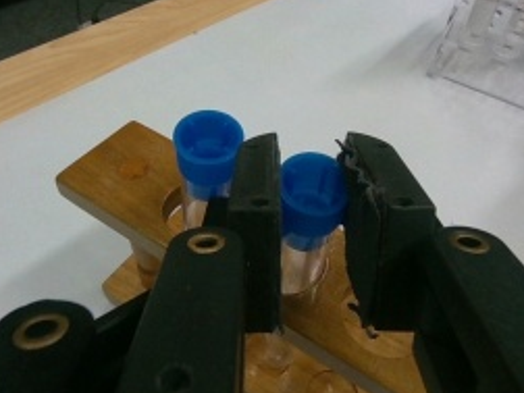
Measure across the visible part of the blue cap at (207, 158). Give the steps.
True span ≈ 1.6 cm
Endpoints: (207, 111), (207, 186)
Span in pixels = 186 − 111 = 75 px
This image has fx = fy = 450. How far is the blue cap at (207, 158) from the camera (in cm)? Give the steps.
Distance = focal length × true span ÷ span in pixels = 450 × 1.6 ÷ 75 = 9.6 cm
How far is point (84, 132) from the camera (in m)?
0.280
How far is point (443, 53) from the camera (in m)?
0.320
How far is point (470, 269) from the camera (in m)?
0.064
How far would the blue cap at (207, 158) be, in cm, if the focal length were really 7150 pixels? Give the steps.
Distance = focal length × true span ÷ span in pixels = 7150 × 1.6 ÷ 75 = 152.5 cm
